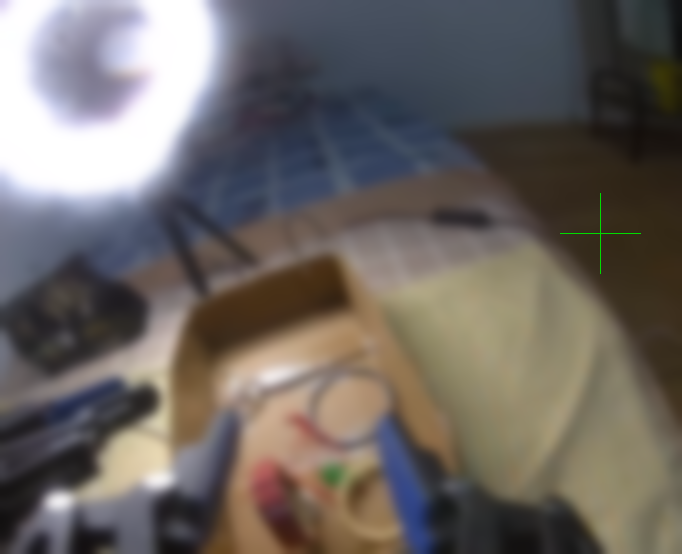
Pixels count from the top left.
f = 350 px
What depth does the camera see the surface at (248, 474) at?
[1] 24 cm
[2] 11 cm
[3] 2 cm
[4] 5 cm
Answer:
[1]
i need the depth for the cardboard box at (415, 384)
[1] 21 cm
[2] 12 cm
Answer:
[1]
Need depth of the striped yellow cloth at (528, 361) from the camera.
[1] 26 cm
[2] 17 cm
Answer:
[1]
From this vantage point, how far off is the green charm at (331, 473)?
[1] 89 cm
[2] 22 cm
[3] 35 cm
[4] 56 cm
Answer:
[2]
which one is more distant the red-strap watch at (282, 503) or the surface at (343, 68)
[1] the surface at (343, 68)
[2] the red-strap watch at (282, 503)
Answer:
[1]
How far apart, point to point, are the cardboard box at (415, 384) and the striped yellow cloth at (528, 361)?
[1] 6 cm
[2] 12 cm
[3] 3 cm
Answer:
[2]
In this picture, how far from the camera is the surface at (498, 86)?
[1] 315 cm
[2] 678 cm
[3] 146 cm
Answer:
[3]
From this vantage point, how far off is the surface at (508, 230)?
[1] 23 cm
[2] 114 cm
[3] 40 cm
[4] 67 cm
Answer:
[3]
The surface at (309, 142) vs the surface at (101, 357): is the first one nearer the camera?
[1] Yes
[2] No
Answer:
[2]
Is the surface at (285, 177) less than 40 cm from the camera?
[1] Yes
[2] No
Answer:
[2]
